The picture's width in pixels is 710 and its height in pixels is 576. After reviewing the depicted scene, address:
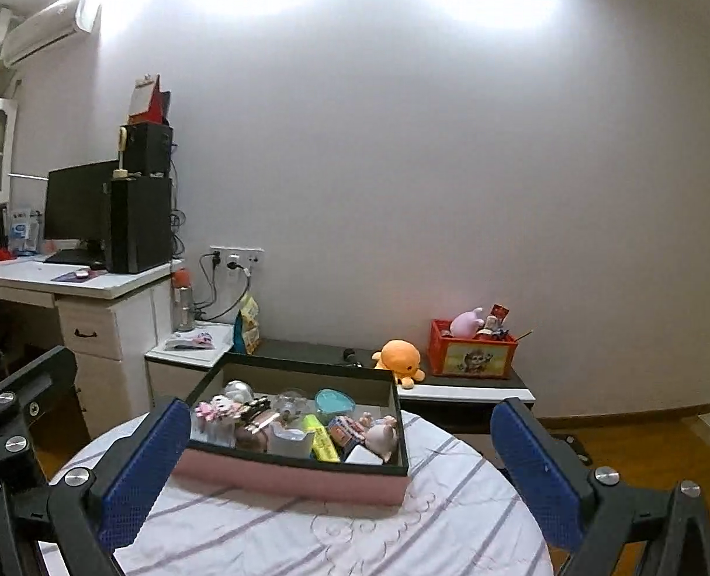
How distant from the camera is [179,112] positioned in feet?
4.421

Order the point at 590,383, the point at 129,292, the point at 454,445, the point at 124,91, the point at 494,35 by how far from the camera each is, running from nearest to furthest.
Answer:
the point at 454,445
the point at 129,292
the point at 494,35
the point at 124,91
the point at 590,383

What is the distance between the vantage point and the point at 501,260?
145.4cm

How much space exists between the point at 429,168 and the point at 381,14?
2.432 feet

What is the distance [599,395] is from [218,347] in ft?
6.346

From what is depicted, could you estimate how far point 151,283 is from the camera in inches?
48.37

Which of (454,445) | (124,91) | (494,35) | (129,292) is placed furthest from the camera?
(124,91)

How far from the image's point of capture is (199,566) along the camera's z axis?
23.0cm

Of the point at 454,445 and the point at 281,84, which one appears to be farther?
the point at 281,84

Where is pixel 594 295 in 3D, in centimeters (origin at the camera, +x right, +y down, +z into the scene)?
(116.1, 2.5, 147.1)

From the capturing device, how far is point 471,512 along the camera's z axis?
330 mm

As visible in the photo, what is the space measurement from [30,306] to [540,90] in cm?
313.3

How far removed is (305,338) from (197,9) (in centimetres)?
169.1

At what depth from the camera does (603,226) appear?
1396 mm

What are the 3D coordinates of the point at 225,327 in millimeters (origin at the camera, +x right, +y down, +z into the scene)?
(-561, 172, 1495)

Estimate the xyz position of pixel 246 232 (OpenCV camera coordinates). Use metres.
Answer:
(-0.456, -0.236, 1.462)

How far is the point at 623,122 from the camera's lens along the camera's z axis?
4.171 ft

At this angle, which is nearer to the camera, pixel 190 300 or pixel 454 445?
pixel 454 445

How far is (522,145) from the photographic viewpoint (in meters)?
1.341

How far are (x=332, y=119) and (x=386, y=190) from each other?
1.198 ft

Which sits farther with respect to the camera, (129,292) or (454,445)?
(129,292)

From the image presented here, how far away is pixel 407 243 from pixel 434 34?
941 millimetres

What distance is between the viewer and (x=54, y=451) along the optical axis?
101.7cm
